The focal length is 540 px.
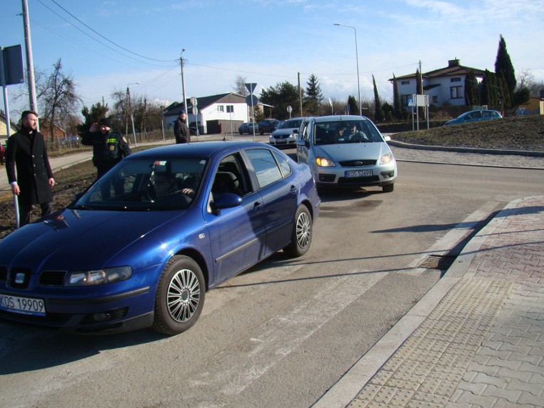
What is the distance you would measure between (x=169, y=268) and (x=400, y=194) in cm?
846

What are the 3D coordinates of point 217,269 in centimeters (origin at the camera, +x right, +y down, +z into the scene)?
(-53, 63, 522)

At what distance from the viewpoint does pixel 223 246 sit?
5313 millimetres

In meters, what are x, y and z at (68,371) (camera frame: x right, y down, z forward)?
(-1.57, 1.29, 4.18)

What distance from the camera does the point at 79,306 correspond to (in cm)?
413

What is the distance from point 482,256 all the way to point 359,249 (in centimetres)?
165

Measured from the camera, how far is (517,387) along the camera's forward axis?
11.5 ft

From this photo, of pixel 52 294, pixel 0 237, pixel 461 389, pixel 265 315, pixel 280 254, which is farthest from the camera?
pixel 0 237

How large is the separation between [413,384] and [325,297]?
202 cm

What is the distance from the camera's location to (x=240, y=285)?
6.15 meters

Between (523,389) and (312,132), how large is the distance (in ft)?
32.7

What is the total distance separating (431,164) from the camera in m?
18.7

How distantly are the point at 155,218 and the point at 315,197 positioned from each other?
129 inches

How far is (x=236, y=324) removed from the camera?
5.00 meters

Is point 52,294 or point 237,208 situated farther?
point 237,208

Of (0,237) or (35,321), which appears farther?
(0,237)

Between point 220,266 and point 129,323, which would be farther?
point 220,266

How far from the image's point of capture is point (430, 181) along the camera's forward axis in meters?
14.2

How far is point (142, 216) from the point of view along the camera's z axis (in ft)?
16.5

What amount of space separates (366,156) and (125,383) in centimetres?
863

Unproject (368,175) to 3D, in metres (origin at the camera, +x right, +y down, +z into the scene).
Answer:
(2.08, -0.61, 11.58)

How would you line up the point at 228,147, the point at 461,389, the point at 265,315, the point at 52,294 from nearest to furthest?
1. the point at 461,389
2. the point at 52,294
3. the point at 265,315
4. the point at 228,147

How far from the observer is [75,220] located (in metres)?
5.15
